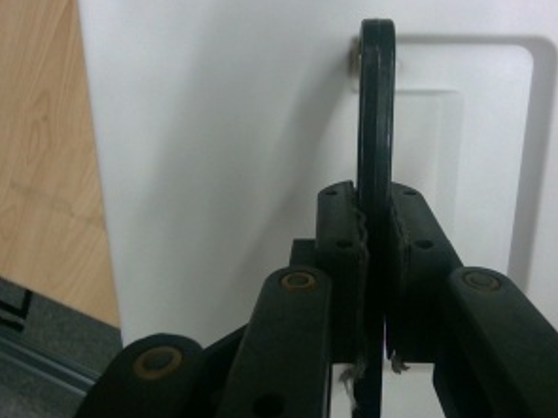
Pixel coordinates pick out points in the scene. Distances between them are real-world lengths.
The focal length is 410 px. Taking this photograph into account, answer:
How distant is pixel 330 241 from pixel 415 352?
0.091 feet

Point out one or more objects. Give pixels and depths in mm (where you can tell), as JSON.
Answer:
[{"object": "lid", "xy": [231, 120]}, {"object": "handle", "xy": [375, 101], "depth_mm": 86}]

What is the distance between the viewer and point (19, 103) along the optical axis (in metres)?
0.350

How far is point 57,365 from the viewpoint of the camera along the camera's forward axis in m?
1.194

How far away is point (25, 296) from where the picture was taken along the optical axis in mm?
1177

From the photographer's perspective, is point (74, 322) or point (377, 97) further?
point (74, 322)

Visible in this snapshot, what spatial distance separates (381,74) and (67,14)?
12.92 inches

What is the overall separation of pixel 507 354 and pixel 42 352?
4.509ft

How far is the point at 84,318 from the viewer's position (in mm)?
1154

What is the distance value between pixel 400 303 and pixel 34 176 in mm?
360

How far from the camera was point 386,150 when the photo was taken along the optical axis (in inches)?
3.49

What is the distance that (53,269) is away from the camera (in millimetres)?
370

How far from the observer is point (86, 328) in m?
1.159

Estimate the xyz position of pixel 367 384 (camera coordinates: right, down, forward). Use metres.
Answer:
(0.020, 0.039, 0.090)

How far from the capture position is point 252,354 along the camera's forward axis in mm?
58

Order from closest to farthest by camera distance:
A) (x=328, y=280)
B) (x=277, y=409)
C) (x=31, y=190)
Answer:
(x=277, y=409) < (x=328, y=280) < (x=31, y=190)

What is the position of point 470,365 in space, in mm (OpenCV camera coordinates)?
(30, 25, 62)

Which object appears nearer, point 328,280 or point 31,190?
point 328,280
